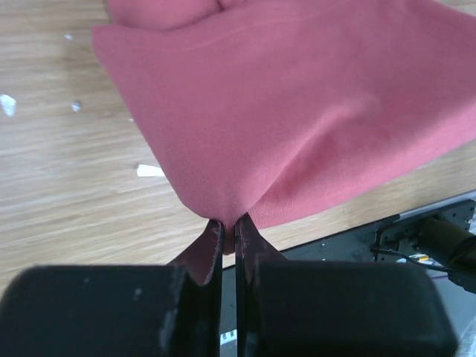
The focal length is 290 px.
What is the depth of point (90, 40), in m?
0.228
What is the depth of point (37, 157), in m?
0.246
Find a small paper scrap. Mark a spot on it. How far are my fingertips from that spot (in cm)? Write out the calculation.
Where the fingertips would meet: at (232, 216), depth ≈ 14.9 cm
Small paper scrap: at (7, 102), depth ≈ 22.5 cm
Ahead = object depth - fingertip depth = 22.5 - 14.9 = 7.6 cm
Right of the fingertips ≈ -17.7 cm
Down from the fingertips ≈ -7.9 cm
Straight-line distance = √(ahead² + right² + down²) = √(7.6² + (-17.7)² + (-7.9)²) = 20.8 cm
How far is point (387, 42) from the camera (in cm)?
24.7
